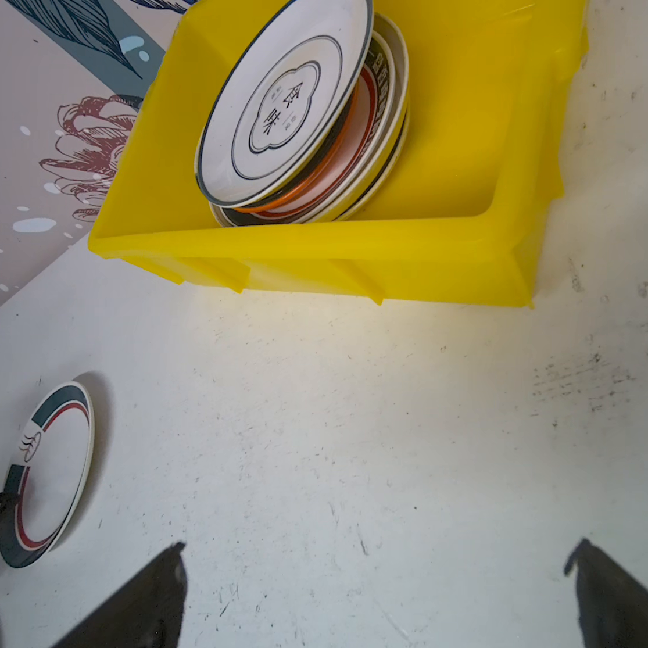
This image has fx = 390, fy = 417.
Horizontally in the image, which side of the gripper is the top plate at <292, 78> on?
left
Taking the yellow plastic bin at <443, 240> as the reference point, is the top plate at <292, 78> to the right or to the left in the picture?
left
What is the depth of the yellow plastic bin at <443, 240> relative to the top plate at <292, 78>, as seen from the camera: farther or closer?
closer
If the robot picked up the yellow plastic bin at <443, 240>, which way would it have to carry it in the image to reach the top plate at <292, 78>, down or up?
up
